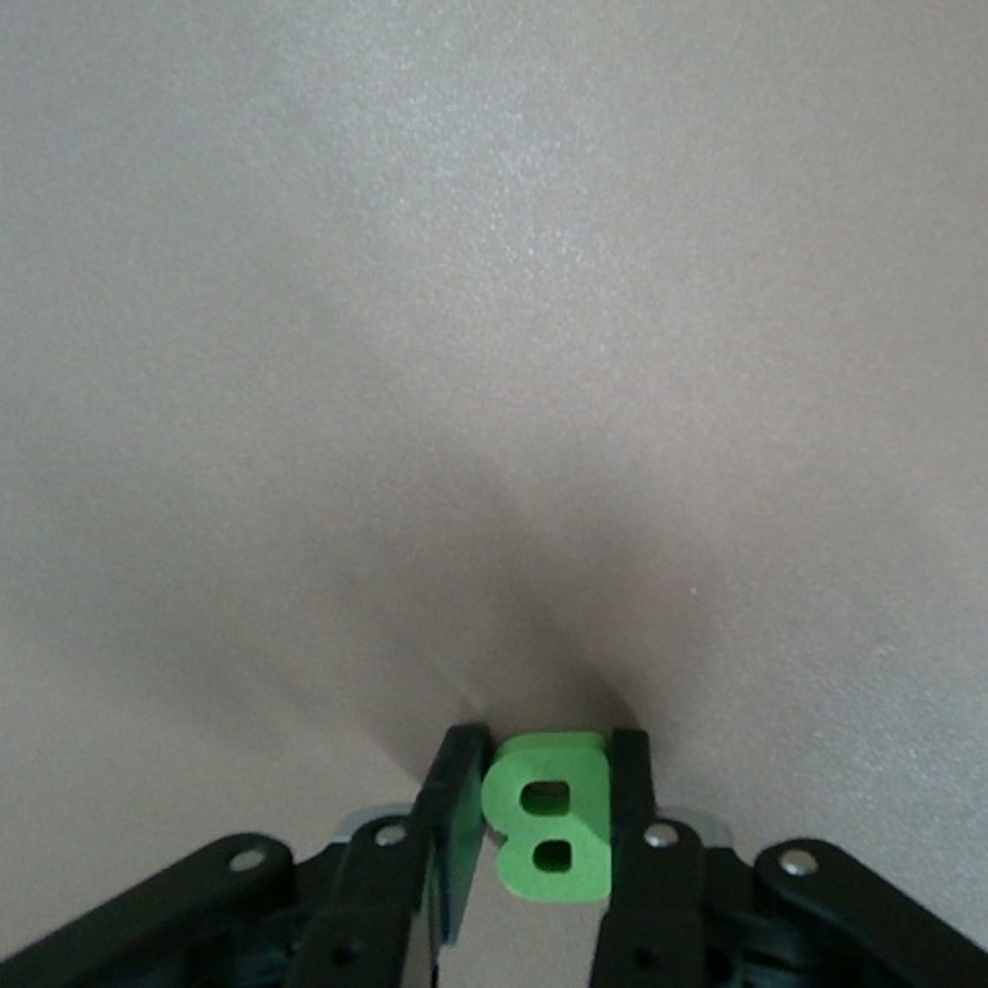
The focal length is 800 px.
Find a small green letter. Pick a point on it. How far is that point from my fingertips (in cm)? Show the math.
Where the fingertips would meet: pixel (545, 804), depth ≈ 16.4 cm
Small green letter: pixel (544, 783), depth ≈ 15.8 cm
Ahead = object depth − fingertip depth = 15.8 − 16.4 = -0.6 cm
Right of the fingertips ≈ 0.0 cm
Down from the fingertips ≈ -0.7 cm
Distance = √(ahead² + right² + down²) = √((-0.6)² + 0.0² + (-0.7)²) = 0.9 cm
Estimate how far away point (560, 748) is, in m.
0.153
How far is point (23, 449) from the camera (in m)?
0.155
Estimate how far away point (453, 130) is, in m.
0.146
